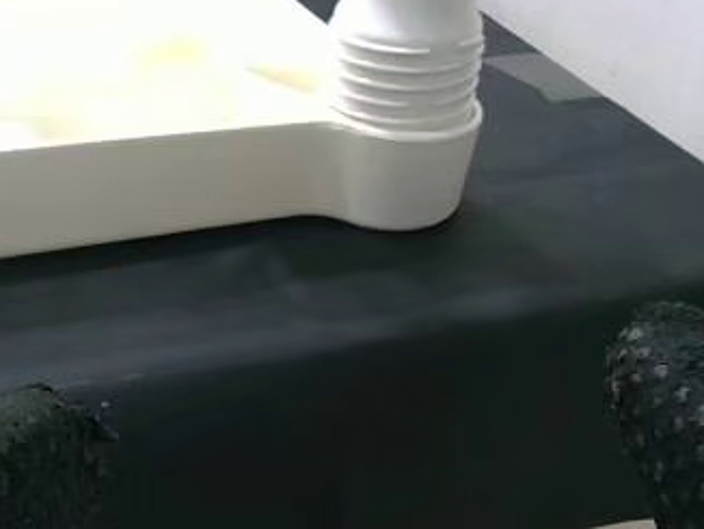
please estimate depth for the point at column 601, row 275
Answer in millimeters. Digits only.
287

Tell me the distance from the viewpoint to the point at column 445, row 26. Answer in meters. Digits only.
0.256

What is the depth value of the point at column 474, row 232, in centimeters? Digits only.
30.0

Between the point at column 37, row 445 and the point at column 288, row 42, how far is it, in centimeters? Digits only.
28.6

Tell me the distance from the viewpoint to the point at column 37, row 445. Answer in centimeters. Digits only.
8.1

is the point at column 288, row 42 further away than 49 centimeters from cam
no

